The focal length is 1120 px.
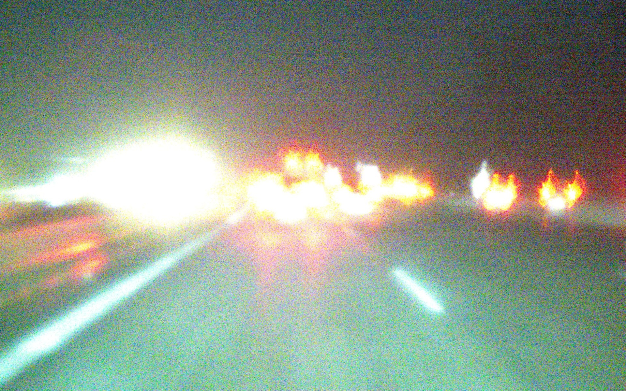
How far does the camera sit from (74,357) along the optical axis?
9.69 meters

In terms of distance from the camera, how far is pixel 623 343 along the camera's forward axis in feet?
34.8

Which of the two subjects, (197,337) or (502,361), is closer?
(502,361)

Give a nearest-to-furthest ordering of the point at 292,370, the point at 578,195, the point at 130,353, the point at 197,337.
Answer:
the point at 292,370 → the point at 130,353 → the point at 197,337 → the point at 578,195

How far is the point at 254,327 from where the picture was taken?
11455 mm

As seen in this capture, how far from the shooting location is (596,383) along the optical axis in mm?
8686

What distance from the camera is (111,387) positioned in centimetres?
819

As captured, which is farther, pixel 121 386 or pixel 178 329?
pixel 178 329

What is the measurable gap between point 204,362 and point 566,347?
3.35 m

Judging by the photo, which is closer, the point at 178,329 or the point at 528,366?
the point at 528,366

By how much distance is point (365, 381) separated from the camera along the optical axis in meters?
8.49

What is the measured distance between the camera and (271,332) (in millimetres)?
11211

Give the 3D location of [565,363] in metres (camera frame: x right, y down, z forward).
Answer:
(2.17, 1.46, 9.52)

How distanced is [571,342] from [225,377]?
370 cm

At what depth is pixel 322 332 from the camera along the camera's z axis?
36.4 ft

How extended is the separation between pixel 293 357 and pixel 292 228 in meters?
21.5

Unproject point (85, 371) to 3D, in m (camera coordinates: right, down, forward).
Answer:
(-1.78, 1.42, 8.83)

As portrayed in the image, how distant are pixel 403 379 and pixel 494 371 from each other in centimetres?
80

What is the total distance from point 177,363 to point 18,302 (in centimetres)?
486

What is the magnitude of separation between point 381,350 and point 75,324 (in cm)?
366

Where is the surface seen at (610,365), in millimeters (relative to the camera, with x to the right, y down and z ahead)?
(2529, 1458, 9430)

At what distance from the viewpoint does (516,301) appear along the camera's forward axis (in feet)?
45.4

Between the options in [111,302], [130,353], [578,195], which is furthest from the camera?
[578,195]
